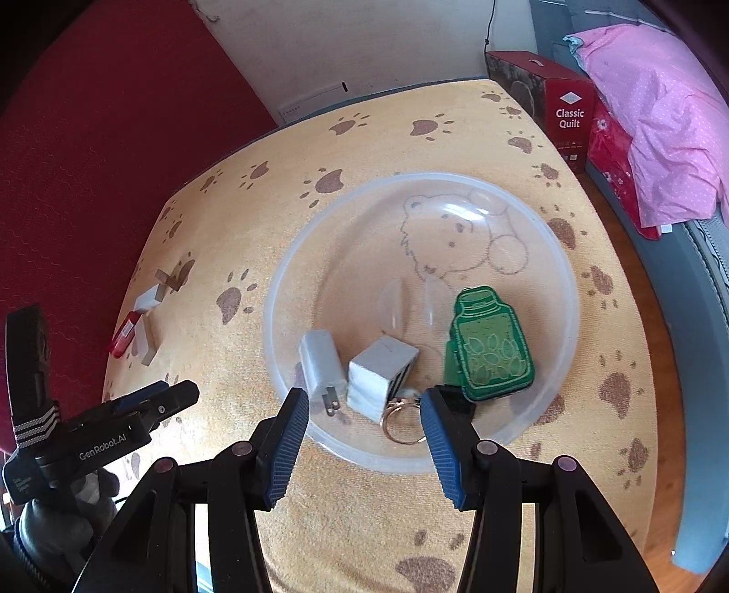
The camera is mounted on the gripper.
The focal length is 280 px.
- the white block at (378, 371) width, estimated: 3.5 cm
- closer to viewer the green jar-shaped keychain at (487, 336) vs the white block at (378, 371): The green jar-shaped keychain
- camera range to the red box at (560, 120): 70.3 cm
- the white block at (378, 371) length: 5.8 cm
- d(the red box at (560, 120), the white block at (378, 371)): 125.8 cm
